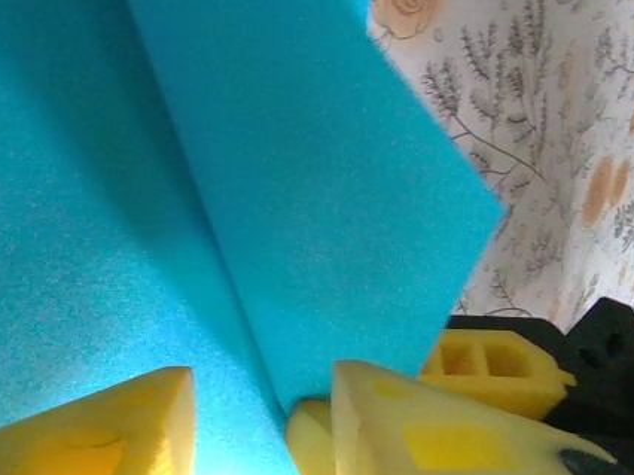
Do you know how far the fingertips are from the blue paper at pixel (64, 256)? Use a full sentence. Right now, the blue paper at pixel (64, 256) is 3.9 centimeters from the gripper tips.
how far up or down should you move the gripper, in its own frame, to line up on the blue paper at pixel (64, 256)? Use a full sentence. The up/down move of the end effector in its own frame that lines it up with the blue paper at pixel (64, 256) is 2.1 centimeters up.
